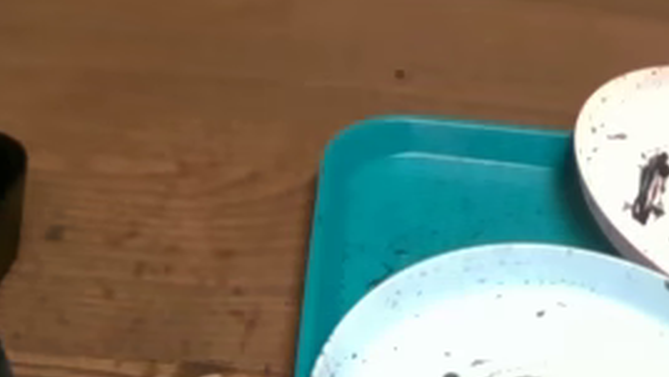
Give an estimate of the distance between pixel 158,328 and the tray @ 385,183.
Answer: 13.1 cm
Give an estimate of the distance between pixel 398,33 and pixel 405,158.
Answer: 14.8 cm
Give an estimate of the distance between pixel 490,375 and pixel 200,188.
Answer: 16.1 cm
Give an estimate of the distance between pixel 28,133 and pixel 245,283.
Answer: 14.9 cm
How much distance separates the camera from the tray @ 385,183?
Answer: 39.8 cm
